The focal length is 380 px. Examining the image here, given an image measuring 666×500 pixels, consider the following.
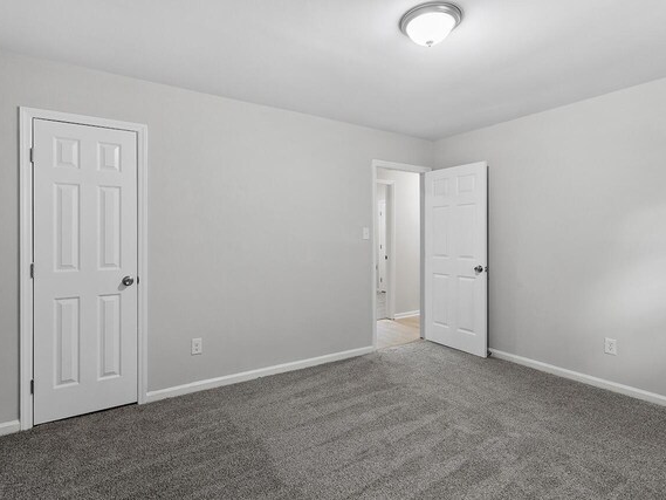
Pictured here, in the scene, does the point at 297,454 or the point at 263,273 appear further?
the point at 263,273

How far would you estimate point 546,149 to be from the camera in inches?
138

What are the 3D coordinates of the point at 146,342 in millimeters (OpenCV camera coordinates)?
(-1385, 688, 2843)

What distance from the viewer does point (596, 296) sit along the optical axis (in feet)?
10.5

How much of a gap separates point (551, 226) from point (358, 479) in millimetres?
2776

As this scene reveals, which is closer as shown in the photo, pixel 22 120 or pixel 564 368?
pixel 22 120

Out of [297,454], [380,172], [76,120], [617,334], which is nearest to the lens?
[297,454]

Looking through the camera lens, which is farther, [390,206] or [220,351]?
[390,206]

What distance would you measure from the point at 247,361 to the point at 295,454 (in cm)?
128

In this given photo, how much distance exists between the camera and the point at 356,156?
3945mm

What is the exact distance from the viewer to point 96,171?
2626mm

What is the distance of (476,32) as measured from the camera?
2165 millimetres

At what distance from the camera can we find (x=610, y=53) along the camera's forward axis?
7.92ft

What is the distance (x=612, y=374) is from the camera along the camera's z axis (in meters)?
3.10

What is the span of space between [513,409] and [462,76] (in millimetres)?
2403

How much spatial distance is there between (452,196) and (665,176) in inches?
70.5

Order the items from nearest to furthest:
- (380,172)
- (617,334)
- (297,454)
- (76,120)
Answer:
(297,454), (76,120), (617,334), (380,172)

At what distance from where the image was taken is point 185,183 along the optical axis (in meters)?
2.99

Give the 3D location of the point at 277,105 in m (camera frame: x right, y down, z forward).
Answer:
(-0.48, -1.26, 3.37)

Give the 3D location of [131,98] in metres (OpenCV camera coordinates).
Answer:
(-1.46, -1.10, 2.78)

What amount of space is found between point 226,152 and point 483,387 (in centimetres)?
286

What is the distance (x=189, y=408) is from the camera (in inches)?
108

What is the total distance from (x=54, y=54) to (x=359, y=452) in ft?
10.1
